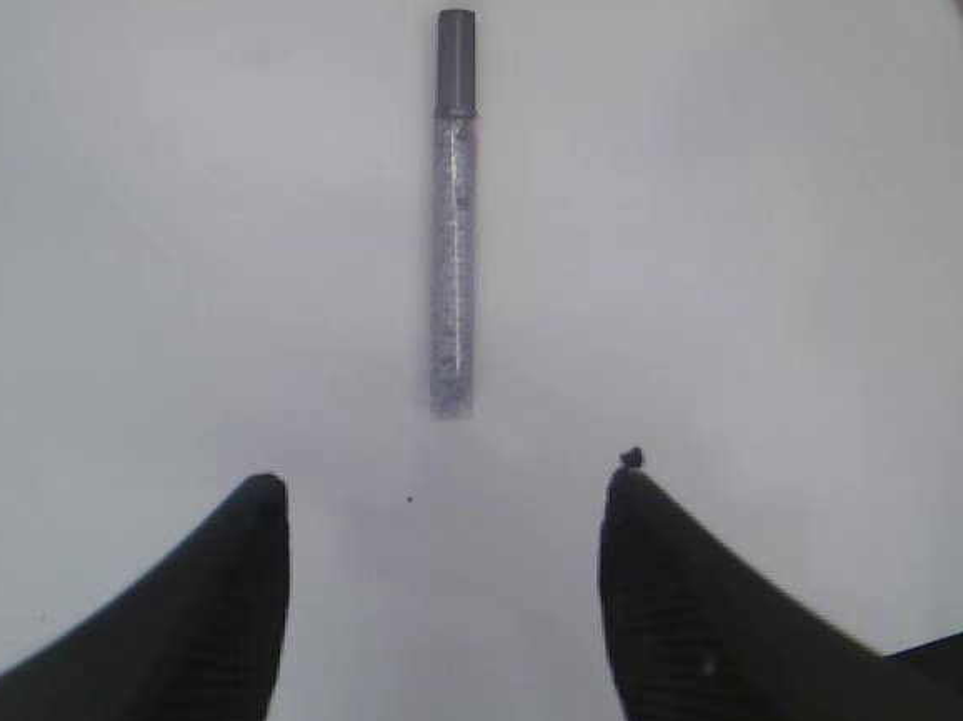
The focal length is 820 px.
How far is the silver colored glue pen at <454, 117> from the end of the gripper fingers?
Around 16.6 centimetres, I'd say.
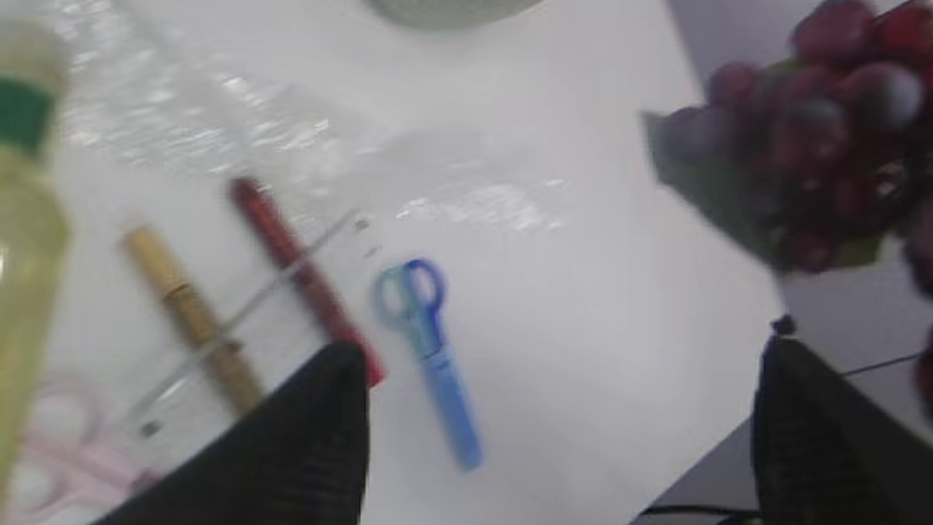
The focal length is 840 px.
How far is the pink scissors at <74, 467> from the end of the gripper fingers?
Around 28.1 centimetres, I'd say.
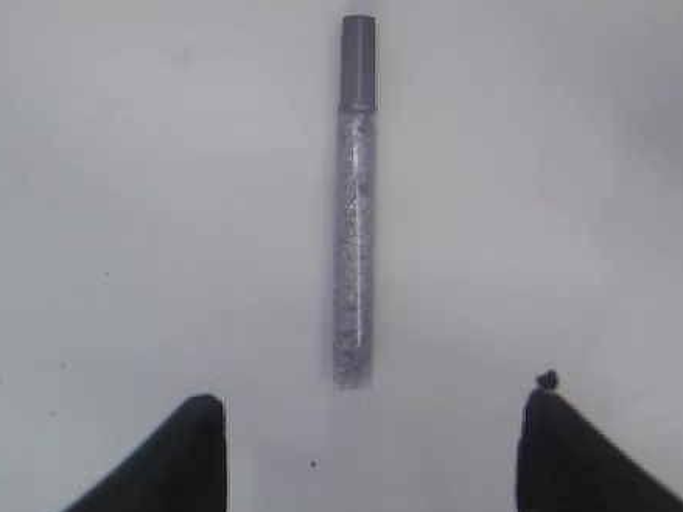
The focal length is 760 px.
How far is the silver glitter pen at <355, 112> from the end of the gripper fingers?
Around 16.4 centimetres, I'd say.
